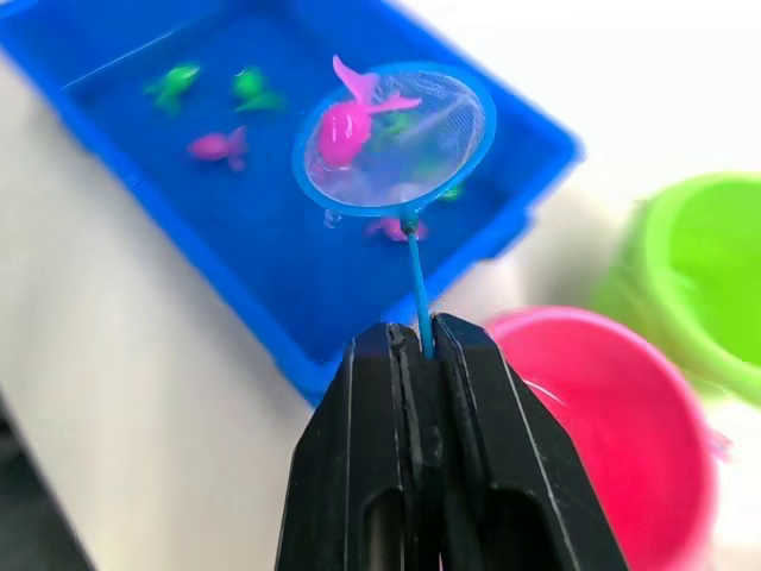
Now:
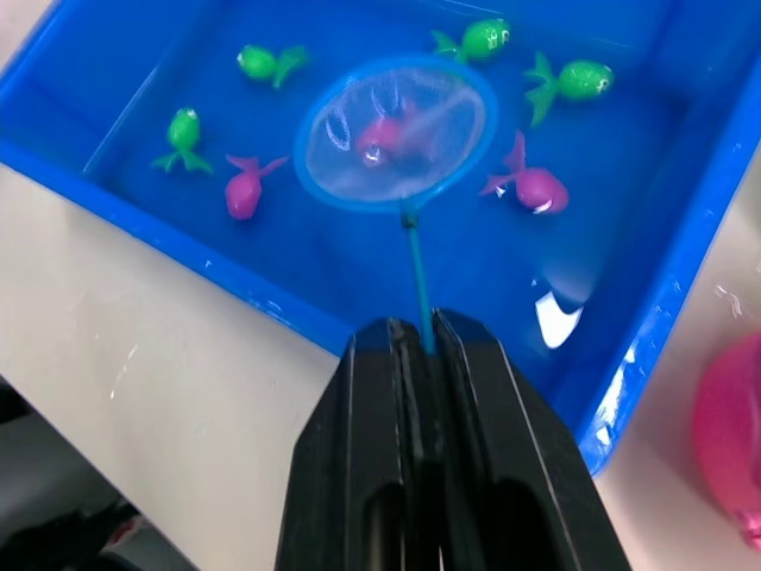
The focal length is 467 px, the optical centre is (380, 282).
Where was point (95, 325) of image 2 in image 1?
[8, 204]
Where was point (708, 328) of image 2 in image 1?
hidden
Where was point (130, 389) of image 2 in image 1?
[16, 265]
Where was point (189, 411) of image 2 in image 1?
[63, 297]
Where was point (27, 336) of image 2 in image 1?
out of view
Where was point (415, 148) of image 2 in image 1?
moved
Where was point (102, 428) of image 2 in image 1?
out of view
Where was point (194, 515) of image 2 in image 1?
[28, 382]
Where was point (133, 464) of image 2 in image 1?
out of view
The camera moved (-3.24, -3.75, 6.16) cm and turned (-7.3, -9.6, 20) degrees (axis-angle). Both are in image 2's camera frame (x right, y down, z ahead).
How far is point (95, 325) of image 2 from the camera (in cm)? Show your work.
Same point in image 1: (8, 204)
Lens distortion: small
With the camera's turn undone = (8, 204) rotated by (7.3, 9.6, -20) degrees = (104, 262)
Shift in y = 262 - 325 = -63 px
Pixels from centre = 262 - 282 = -20 px
Depth = (focal length * move down - pixels from centre * move ahead) / shift = (467 * (-3.75) - (-20) * 6.16) / (-63) = (-1751.25 - (-123.2)) / (-63) = -1628.05 / (-63) = 25.8 cm
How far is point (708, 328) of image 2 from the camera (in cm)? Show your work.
Same point in image 1: hidden, so can't triangulate
Depth by eye ≈ 18.7 cm
